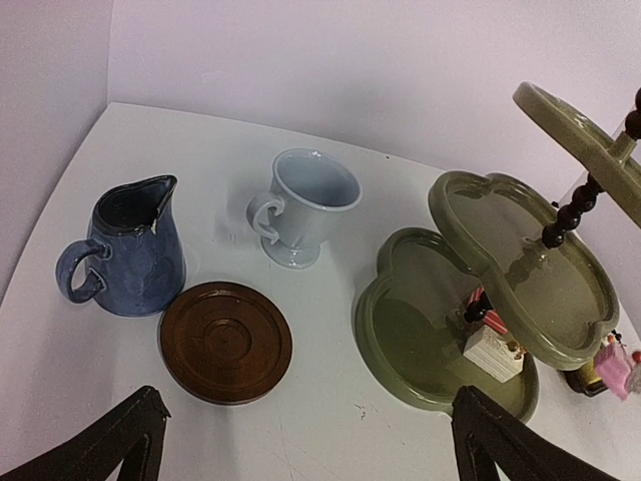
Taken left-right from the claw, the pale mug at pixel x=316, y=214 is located 5 millimeters to the right.
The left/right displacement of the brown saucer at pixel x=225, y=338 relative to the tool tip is 70 millimeters to the left.
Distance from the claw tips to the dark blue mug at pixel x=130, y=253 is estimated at 185 millimeters.
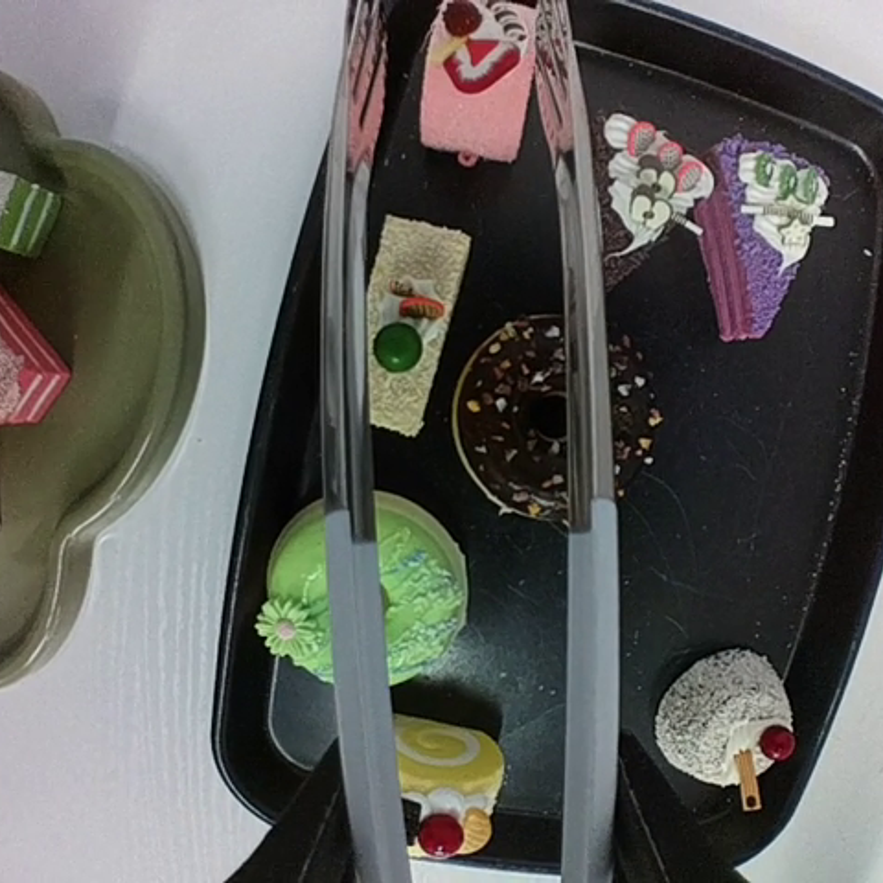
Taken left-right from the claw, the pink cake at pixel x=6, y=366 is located 167 millimeters to the left.
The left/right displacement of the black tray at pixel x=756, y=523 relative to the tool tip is 109 millimeters to the right.
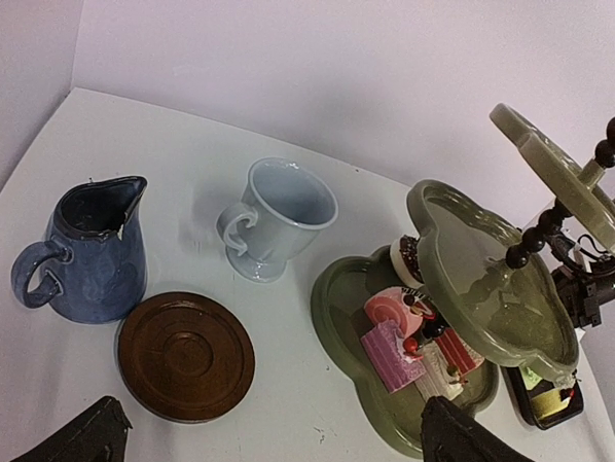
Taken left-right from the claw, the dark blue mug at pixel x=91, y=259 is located 123 millimeters to the left.
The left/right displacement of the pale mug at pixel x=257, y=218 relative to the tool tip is 16 millimeters to the left.
